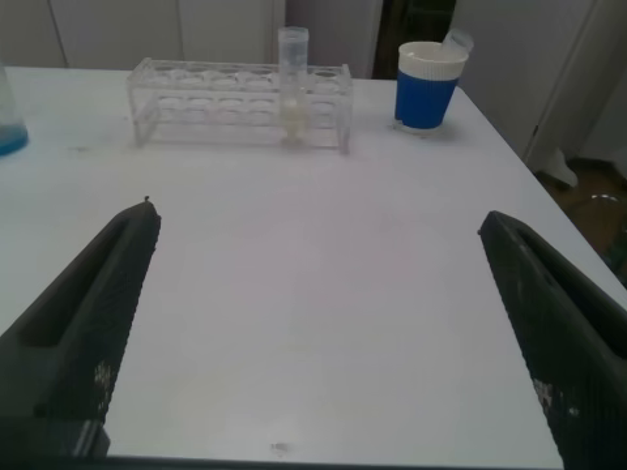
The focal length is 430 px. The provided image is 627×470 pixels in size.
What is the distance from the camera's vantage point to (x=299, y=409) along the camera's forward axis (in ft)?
0.815

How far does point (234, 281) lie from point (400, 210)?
6.86 inches

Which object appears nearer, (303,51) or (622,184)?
(303,51)

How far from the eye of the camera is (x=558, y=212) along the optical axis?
0.422 metres

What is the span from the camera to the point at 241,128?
1.626 feet

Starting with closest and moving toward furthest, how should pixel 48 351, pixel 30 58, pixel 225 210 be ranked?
1. pixel 48 351
2. pixel 225 210
3. pixel 30 58

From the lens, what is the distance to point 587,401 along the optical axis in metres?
0.079

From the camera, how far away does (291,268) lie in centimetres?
33.7

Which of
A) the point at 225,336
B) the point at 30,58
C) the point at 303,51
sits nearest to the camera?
the point at 225,336

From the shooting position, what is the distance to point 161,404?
0.244m

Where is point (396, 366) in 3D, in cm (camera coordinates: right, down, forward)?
(5.3, 8.5, 27.7)

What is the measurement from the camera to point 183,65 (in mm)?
491

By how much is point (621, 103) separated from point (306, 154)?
1849 mm

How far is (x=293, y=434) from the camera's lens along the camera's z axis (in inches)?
9.35

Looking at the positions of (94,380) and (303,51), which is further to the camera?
(303,51)

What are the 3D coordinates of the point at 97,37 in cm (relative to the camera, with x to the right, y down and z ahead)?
(-67.9, -62.3, 128.6)

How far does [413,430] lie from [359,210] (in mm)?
206

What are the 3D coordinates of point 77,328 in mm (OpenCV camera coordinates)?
(-43, 17, 74)

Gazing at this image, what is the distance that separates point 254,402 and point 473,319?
167 mm

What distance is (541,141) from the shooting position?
1650mm

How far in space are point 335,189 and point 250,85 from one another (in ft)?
0.511

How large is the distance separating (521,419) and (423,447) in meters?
0.064
